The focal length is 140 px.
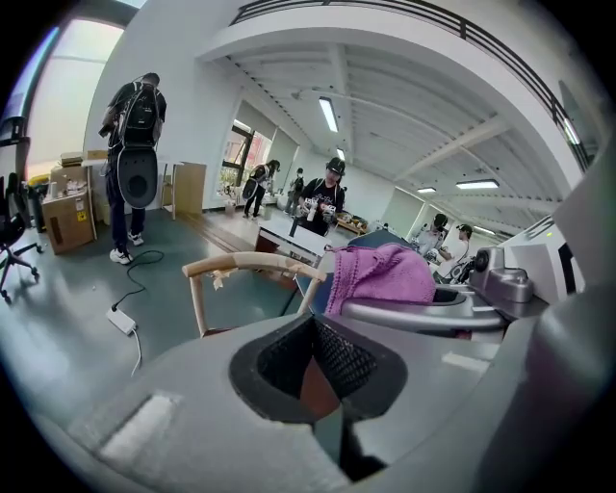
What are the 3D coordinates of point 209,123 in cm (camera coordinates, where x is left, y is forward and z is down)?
(170.5, 172.8, -204.7)

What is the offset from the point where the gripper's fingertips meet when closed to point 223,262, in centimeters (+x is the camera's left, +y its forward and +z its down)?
(22.0, 21.5, -1.0)

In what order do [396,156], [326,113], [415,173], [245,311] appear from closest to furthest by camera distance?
[245,311] < [326,113] < [396,156] < [415,173]

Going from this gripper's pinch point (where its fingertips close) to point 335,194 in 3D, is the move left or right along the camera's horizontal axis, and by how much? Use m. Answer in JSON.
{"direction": "right", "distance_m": 0.232}

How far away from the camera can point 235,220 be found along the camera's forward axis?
2680 mm

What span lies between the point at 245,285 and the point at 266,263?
2.931 feet

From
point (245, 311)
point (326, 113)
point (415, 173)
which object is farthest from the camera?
point (415, 173)

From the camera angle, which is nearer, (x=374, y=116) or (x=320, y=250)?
(x=320, y=250)

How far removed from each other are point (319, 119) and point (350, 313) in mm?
4283

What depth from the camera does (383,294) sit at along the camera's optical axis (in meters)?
0.098

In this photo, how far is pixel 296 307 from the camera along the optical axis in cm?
111.7

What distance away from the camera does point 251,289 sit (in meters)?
1.116

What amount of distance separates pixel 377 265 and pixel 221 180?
12.271 feet

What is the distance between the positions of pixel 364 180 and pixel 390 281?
5673 millimetres

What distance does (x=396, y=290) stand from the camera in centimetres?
9.6

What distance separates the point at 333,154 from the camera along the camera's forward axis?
15.167 ft

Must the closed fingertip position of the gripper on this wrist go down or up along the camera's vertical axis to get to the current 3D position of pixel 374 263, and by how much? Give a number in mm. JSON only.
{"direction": "up", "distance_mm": 39}

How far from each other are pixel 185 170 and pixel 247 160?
6.130 feet

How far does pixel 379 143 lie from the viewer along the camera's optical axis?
301.7cm

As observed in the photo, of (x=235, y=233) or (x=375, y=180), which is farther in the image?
(x=375, y=180)

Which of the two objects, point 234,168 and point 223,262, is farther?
point 234,168

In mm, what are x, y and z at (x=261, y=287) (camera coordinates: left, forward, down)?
(420, 1182, 366)

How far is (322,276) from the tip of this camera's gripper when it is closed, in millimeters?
321

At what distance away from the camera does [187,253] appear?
114.0 centimetres

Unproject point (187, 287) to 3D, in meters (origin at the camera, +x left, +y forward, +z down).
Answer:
(0.897, 0.851, 0.312)

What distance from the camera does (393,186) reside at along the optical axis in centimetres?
468.1

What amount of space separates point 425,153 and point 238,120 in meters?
4.053
